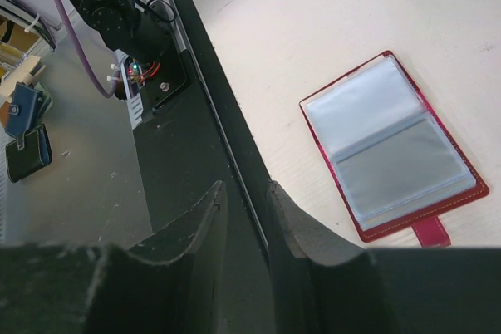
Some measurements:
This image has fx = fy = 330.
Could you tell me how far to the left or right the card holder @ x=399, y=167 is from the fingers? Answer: Roughly 128 mm to the right for the card holder @ x=399, y=167.
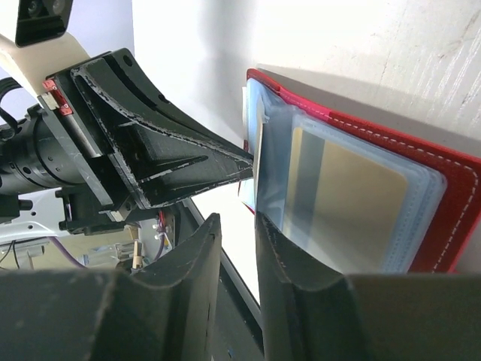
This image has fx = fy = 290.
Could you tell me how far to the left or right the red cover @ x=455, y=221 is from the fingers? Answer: Roughly 68 mm to the right for the red cover @ x=455, y=221.
